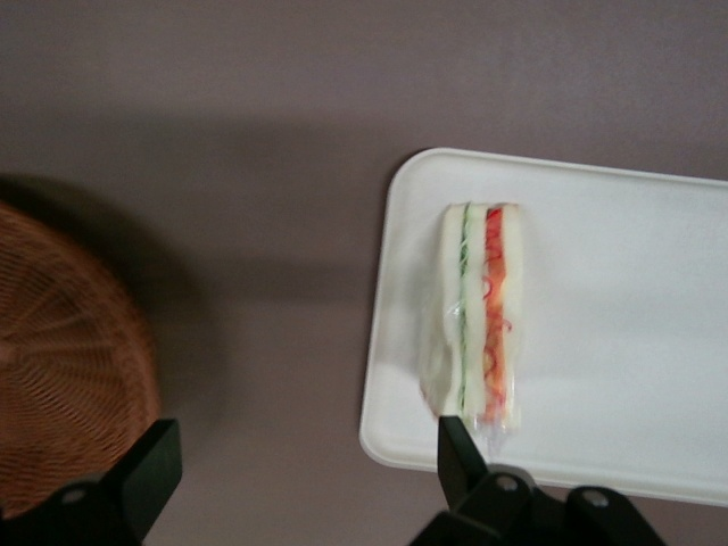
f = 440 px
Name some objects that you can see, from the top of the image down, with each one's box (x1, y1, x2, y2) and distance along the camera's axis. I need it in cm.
- white tray: [361, 149, 728, 505], 34.6 cm
- brown wicker basket: [0, 202, 159, 518], 36.5 cm
- wrapped sandwich: [421, 204, 522, 430], 27.1 cm

